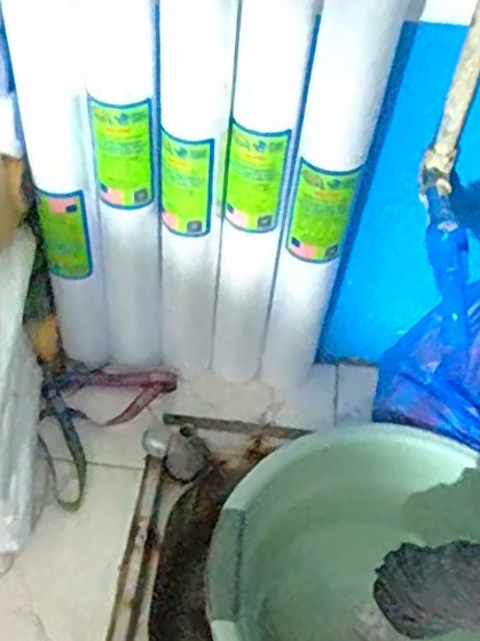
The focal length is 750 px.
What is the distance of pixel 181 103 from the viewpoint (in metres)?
0.66

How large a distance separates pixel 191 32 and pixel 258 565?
0.56 meters

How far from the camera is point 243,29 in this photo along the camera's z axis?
61.3cm

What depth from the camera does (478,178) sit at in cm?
74.4

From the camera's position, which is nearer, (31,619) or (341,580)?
(31,619)

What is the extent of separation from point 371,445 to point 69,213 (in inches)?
15.76

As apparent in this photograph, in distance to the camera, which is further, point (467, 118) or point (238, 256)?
point (238, 256)

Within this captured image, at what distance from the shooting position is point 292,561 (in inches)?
33.15

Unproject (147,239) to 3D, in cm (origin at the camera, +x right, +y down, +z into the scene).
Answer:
(-9.4, -8.1, 76.1)

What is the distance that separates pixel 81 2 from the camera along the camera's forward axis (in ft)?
1.98

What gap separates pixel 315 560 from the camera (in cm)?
84.3

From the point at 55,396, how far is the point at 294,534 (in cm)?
31.7

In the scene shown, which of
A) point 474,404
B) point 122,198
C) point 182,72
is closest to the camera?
point 182,72

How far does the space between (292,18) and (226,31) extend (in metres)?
0.05

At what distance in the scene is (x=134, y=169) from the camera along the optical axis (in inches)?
27.32

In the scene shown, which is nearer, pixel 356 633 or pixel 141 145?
pixel 141 145

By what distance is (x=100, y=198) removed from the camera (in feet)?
2.38

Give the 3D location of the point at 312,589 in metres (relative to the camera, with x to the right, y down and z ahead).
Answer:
(0.082, 0.306, 0.836)

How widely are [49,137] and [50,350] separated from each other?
10.40 inches

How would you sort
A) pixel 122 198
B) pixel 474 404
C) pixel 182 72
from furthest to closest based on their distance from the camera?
pixel 474 404
pixel 122 198
pixel 182 72

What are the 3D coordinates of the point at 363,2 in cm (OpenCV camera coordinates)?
(8.8, -22.6, 56.8)

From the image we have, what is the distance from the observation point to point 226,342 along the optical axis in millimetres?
874

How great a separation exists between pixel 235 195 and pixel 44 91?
0.637 feet
